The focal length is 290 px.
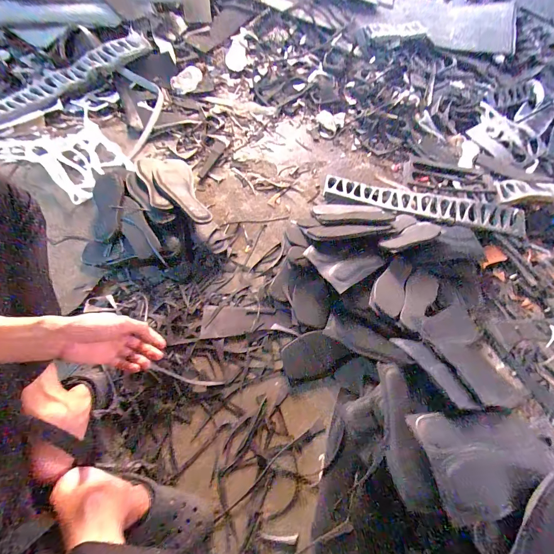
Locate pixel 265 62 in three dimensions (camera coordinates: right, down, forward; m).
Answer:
(-0.056, -1.014, 1.392)

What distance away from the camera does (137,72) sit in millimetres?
1217

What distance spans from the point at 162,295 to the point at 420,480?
672mm

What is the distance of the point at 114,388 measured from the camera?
1.934 feet

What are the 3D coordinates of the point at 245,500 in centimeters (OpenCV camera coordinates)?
(-6.0, 42.0, 55.4)

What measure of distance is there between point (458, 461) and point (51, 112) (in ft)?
5.03

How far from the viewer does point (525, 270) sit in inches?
37.87

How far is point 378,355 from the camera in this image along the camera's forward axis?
666 millimetres

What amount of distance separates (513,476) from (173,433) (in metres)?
0.62

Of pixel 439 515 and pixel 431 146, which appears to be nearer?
pixel 439 515

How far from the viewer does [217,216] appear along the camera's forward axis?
3.077 feet

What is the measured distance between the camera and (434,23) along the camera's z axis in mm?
1961

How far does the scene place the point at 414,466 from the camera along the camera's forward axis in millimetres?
558

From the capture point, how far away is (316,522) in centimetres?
54.8

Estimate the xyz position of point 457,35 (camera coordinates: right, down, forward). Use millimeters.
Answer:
(1043, -1398, 1702)

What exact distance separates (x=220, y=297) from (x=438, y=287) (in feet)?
1.97

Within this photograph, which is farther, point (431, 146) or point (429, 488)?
point (431, 146)

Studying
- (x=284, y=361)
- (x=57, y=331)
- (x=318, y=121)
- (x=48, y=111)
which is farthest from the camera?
(x=318, y=121)

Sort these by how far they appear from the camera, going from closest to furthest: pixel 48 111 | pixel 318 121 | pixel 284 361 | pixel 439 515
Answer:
pixel 439 515
pixel 284 361
pixel 48 111
pixel 318 121

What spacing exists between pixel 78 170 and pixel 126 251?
1.147ft

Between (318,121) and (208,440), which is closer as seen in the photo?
(208,440)

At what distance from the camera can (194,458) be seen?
58.1cm

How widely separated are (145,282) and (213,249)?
0.640 ft
